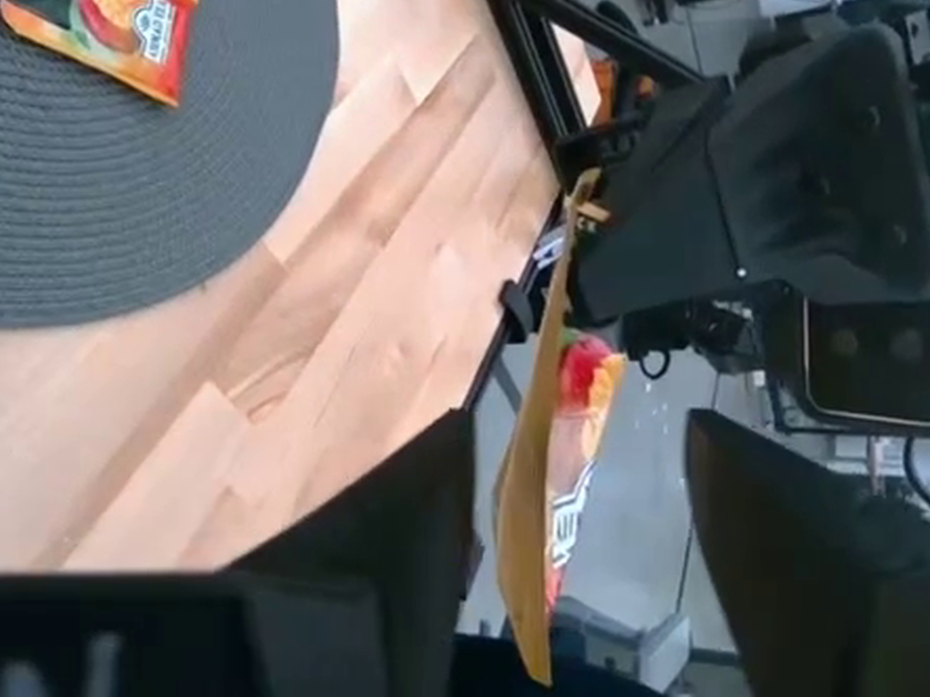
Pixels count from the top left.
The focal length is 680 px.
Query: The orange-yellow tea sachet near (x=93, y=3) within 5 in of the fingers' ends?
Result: No.
